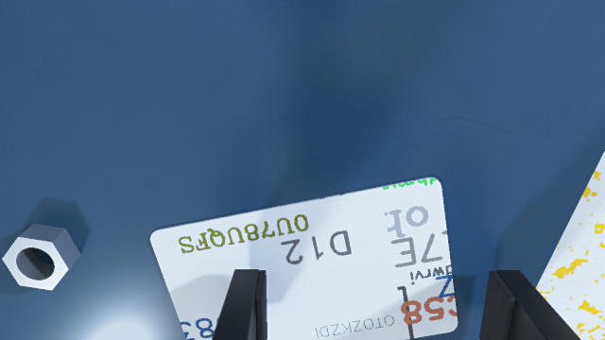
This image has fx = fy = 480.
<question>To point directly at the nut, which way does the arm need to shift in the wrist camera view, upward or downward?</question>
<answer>up</answer>
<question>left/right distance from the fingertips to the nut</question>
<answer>left 4.0 inches</answer>
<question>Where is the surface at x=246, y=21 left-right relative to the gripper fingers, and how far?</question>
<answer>left 1.4 inches</answer>
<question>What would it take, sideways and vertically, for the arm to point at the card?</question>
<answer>left 0.6 inches, up 0.4 inches</answer>
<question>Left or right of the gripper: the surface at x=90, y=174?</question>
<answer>left</answer>
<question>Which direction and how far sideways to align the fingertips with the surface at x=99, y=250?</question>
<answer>left 3.2 inches</answer>
